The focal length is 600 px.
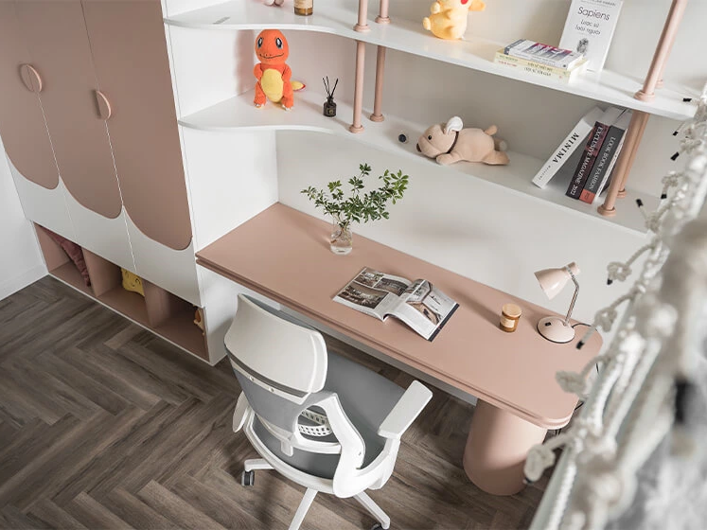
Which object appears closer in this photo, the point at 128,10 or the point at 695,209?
the point at 695,209

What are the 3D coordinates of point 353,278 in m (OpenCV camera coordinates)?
(0.00, 0.05, 2.40)

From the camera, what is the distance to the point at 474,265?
2384 millimetres

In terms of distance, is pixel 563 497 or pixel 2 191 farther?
pixel 2 191

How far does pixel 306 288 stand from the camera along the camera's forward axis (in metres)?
2.33

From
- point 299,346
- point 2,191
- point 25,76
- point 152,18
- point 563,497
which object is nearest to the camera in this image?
point 563,497

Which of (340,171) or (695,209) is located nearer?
(695,209)

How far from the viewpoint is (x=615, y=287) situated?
82.7 inches

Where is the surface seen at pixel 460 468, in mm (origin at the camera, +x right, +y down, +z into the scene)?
(441, 842, 2482)

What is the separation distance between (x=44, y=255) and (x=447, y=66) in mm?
2468

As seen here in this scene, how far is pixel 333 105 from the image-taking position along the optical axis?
228cm

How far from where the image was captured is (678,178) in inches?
39.2

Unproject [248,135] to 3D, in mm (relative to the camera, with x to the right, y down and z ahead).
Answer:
(-441, -542, 2534)

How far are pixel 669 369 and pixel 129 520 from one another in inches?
91.6

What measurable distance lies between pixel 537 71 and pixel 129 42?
4.66ft

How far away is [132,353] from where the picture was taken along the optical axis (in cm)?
294

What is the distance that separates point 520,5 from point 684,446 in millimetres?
1750

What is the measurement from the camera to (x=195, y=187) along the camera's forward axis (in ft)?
7.94

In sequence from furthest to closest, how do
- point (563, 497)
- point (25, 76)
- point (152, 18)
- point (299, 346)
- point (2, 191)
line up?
point (2, 191), point (25, 76), point (152, 18), point (299, 346), point (563, 497)

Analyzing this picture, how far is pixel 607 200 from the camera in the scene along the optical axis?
1.79m

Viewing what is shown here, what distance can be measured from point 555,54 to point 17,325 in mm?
2811

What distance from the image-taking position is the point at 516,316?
214 cm

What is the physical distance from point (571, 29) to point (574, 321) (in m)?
1.04
